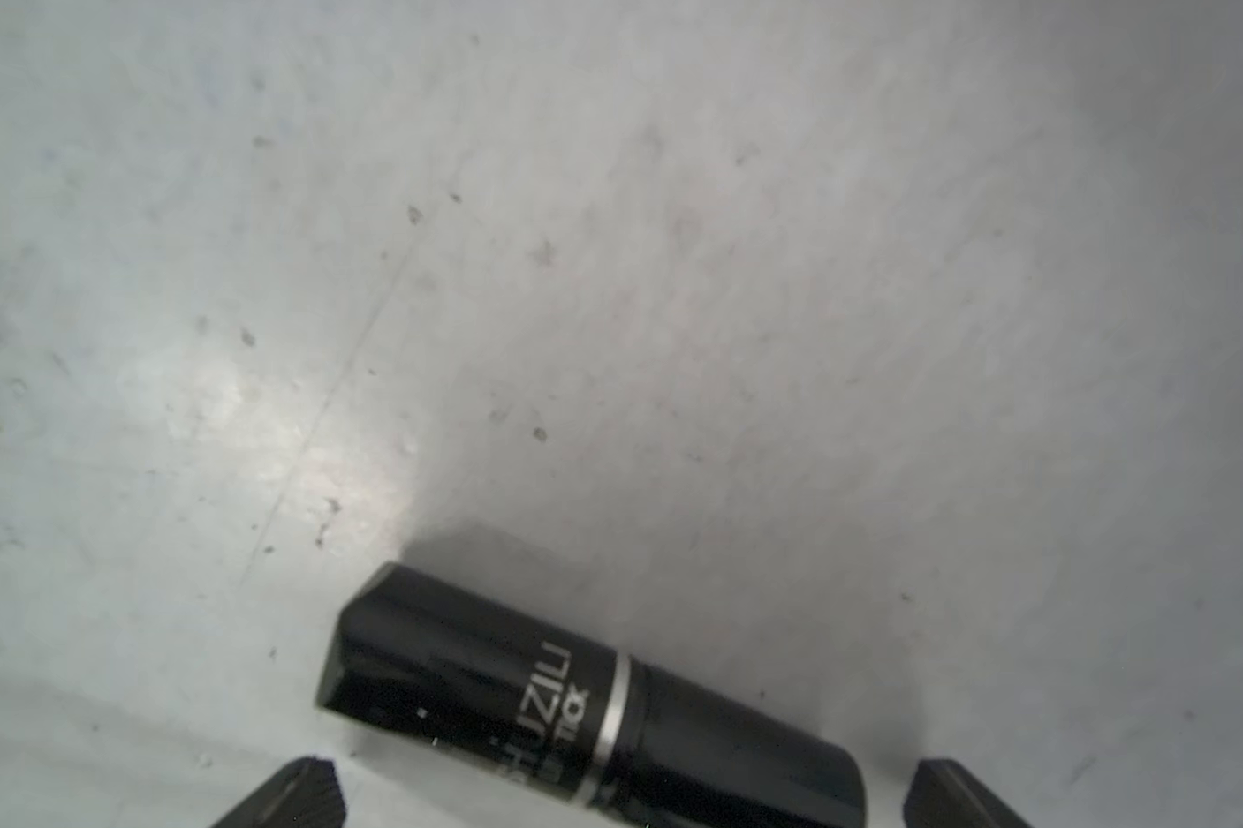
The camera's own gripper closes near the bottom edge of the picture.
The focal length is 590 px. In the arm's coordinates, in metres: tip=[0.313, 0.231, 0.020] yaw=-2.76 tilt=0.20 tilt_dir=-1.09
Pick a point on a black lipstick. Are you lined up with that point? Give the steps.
Black lipstick: pixel (443, 667)
Where the gripper would land: (625, 791)
Offset right in the image ≈ -0.024 m
Offset up in the image ≈ 0.026 m
Image right, in the arm's axes = (cos(yaw), sin(yaw)) = (cos(-2.76), sin(-2.76)) = (-0.928, -0.372)
Image up, in the arm's axes = (-sin(yaw), cos(yaw)) = (0.372, -0.928)
Move = offset right × image right + offset up × image up = -0.024 × (-0.928, -0.372) + 0.026 × (0.372, -0.928) = (0.032, -0.015) m
Target = tip + move = (0.313, 0.231) + (0.032, -0.015) = (0.345, 0.216) m
Length of the move = √(0.032² + (-0.015)²) = 0.035 m
Lined up (within 0.02 m)? 0.035 ≥ 0.02, so no
